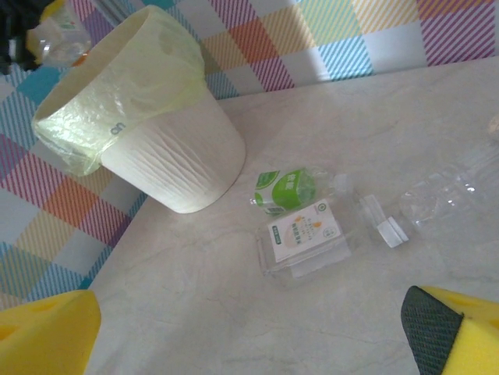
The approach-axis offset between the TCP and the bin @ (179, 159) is 16.4 in.
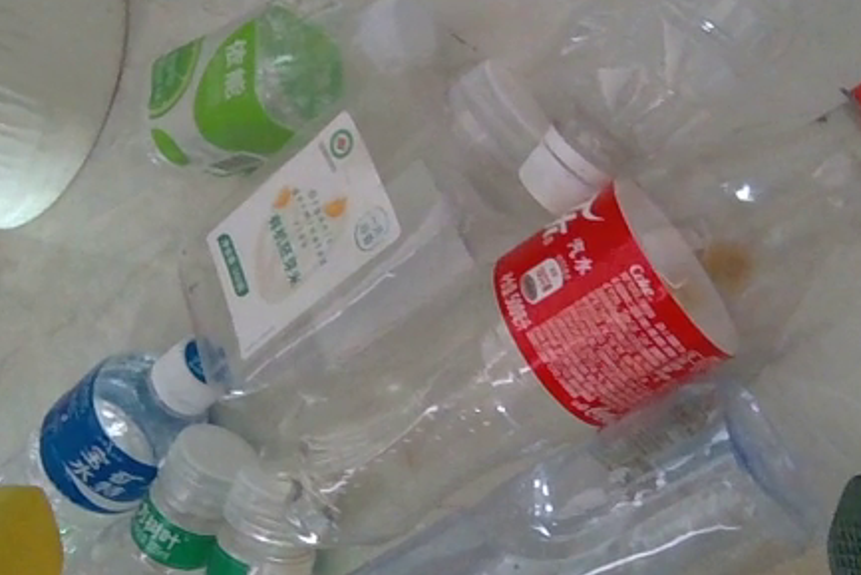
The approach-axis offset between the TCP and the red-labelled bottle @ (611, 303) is 4.4 in.
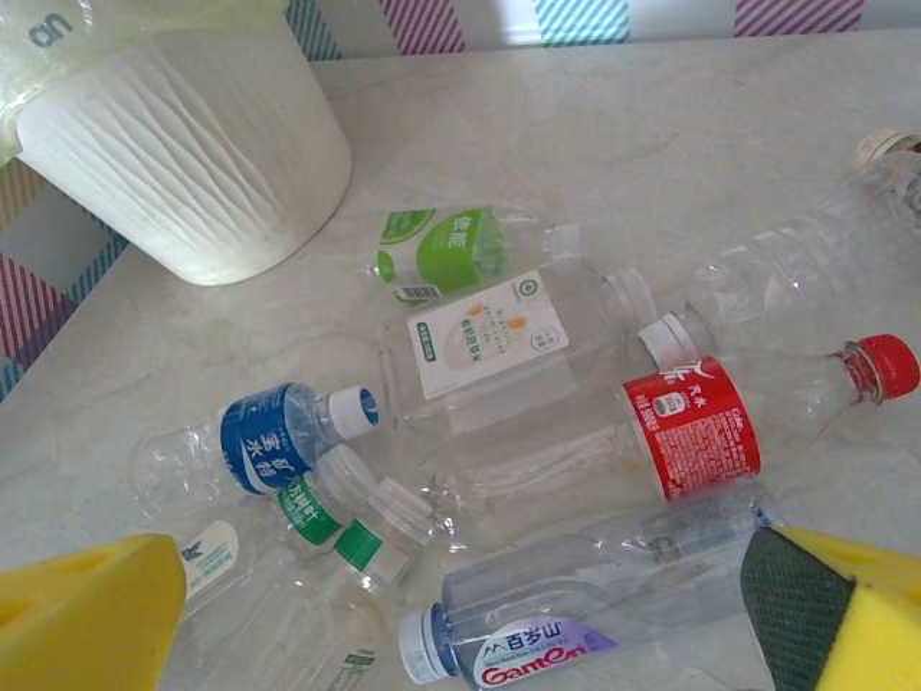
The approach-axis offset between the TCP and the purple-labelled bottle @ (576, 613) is 3.8 in.
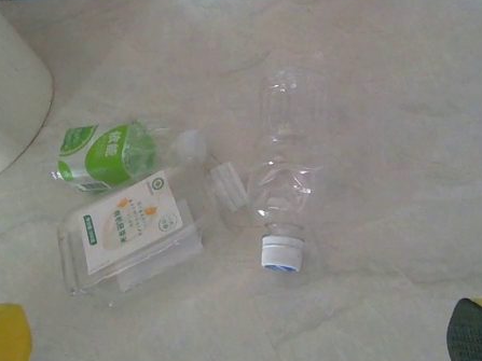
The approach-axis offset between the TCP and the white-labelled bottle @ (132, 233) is 8.5 in.
